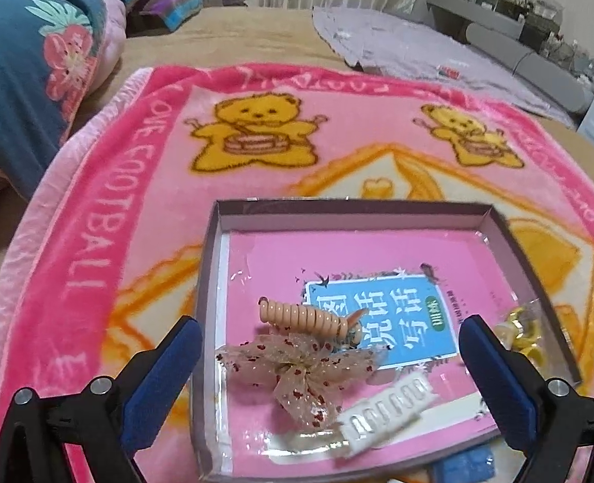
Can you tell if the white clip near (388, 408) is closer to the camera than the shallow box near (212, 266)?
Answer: yes
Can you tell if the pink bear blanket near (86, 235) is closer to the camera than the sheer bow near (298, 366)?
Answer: no
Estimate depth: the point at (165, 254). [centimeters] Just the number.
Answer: 28.6
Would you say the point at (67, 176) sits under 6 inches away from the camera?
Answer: no
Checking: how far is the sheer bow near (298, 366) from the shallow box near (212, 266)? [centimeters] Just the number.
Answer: 11.5
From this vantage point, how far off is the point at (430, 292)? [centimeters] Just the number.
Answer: 27.1
